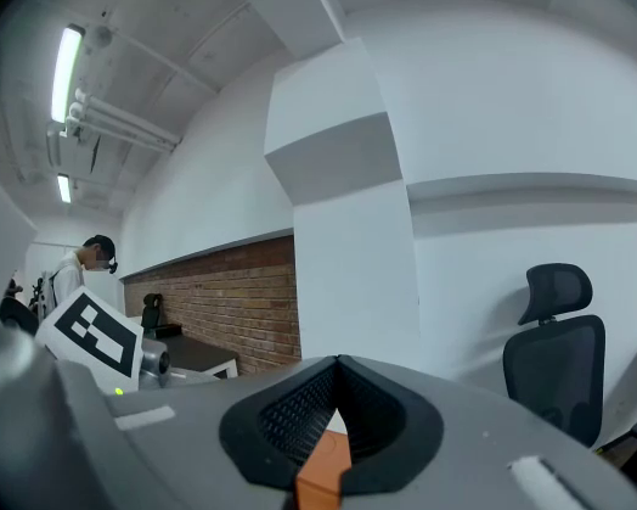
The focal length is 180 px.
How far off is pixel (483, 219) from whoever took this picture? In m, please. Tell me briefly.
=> In this image, the depth of pixel (483, 219) is roughly 0.521 meters.
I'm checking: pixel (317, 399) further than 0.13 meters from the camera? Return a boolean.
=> false
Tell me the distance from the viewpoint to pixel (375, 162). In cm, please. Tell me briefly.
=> Pixel (375, 162) is at a depth of 50.4 centimeters.
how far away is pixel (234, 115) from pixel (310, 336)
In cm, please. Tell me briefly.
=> The segment joining pixel (310, 336) and pixel (234, 115) has a length of 161.0 centimeters.
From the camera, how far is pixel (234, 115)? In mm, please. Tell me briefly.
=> The z-distance from the camera to pixel (234, 115) is 1193 millimeters.
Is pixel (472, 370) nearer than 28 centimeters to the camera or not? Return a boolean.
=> false
